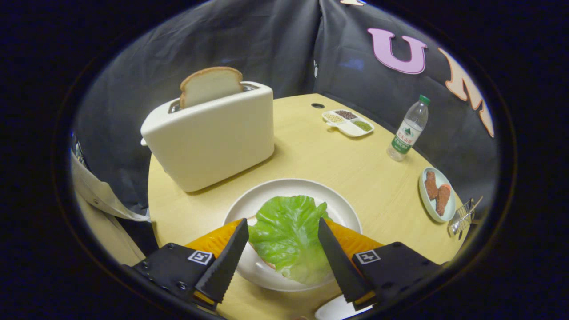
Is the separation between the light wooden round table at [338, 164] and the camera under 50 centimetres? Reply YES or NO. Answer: YES
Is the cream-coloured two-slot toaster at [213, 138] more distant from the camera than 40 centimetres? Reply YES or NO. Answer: NO
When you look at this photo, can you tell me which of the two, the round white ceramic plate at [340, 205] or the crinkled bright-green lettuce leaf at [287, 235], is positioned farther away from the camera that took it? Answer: The round white ceramic plate is more distant.
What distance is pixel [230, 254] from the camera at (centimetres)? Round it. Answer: Approximately 8 centimetres.
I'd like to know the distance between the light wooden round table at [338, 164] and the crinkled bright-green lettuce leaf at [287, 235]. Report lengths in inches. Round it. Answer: Estimated: 9 inches.
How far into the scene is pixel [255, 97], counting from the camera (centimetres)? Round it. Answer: The depth is 18 centimetres.
